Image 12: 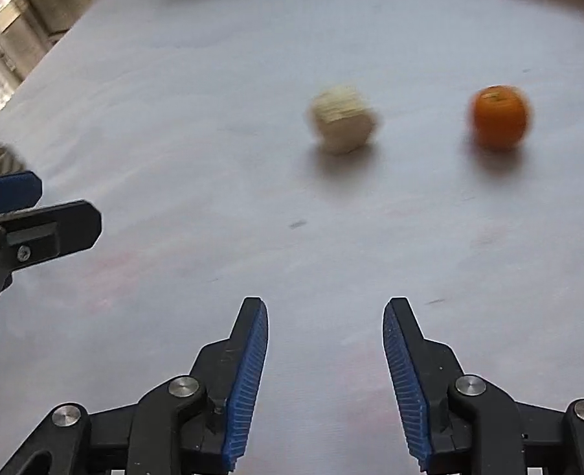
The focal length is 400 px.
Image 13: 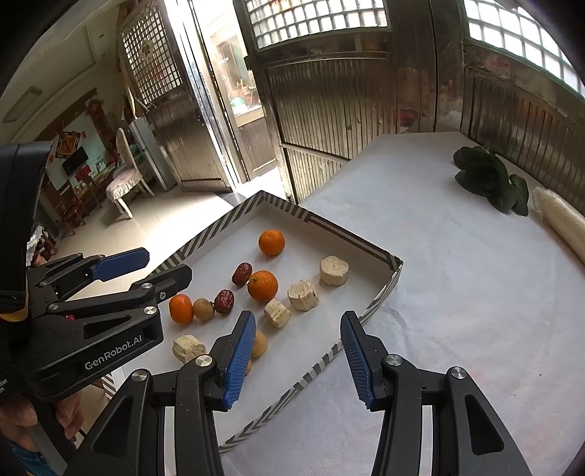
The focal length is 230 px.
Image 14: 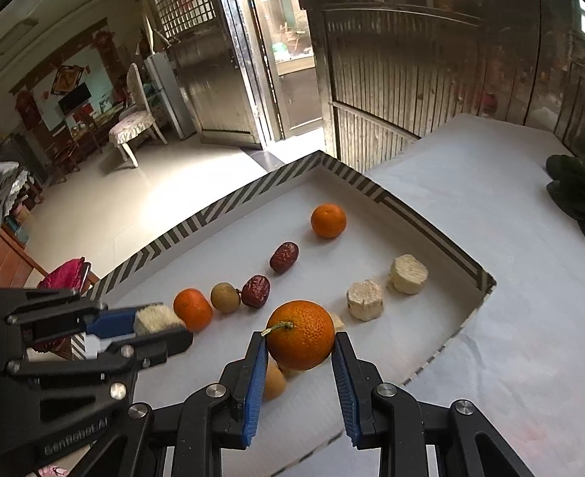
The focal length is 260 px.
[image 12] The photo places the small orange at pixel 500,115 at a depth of 16 centimetres.
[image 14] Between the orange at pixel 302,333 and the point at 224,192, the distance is 164 centimetres.
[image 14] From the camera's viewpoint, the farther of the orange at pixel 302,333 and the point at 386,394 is the orange at pixel 302,333.
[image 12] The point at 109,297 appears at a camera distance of 20 centimetres.
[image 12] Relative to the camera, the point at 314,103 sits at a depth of 19 centimetres.
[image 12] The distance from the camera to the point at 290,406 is 15 centimetres.
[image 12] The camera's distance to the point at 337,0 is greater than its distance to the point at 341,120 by 9 centimetres.
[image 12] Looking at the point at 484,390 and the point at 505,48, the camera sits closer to the point at 484,390.
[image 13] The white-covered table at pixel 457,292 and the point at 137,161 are 324 centimetres apart.
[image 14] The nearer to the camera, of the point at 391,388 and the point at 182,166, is the point at 391,388.
